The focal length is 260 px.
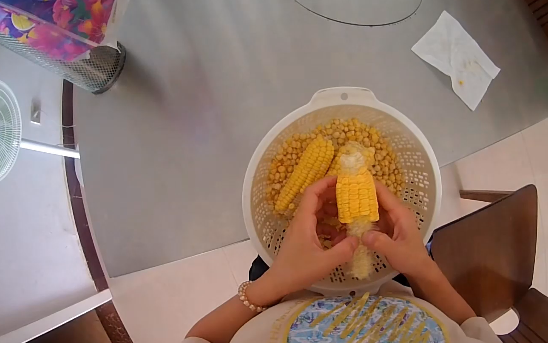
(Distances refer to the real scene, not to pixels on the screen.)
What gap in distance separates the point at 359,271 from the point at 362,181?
102mm

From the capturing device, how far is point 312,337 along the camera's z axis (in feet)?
0.65

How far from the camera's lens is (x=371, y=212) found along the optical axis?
254 millimetres

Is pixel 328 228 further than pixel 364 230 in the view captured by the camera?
Yes

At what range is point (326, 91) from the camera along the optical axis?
0.904ft

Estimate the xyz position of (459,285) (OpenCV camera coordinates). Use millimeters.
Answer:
(493, 316, 530)

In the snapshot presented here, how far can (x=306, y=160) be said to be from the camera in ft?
1.08

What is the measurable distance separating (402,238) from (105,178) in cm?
50.9

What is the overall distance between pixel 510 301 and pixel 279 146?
0.85 m

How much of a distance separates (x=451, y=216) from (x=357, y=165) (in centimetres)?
100.0

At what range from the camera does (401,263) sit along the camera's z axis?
241mm

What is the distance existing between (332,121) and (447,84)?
229mm

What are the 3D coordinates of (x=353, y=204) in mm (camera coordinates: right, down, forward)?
(80, 33, 254)

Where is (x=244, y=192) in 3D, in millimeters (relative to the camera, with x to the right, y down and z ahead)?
(-33, 24, 299)

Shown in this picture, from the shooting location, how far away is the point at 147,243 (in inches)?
16.30

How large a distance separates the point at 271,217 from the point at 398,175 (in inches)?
7.82

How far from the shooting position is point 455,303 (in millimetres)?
255

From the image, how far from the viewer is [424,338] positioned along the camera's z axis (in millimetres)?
177

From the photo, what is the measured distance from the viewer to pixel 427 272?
0.822ft
